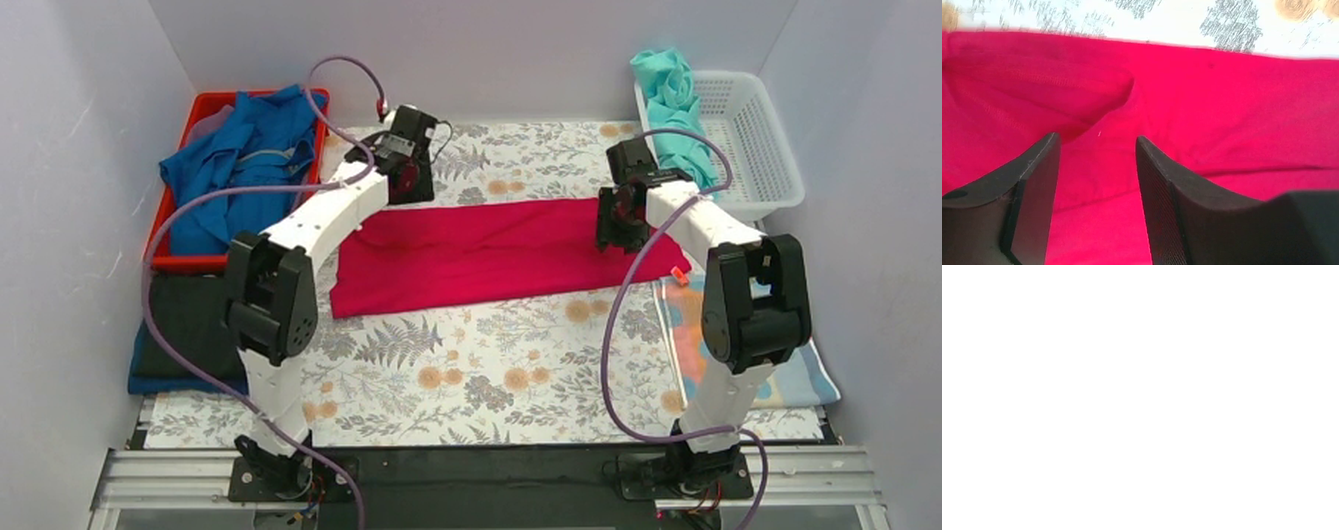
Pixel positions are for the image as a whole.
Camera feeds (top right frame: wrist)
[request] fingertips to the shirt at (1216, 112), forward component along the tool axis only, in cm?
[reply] around 9 cm
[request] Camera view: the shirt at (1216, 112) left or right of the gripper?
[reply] right
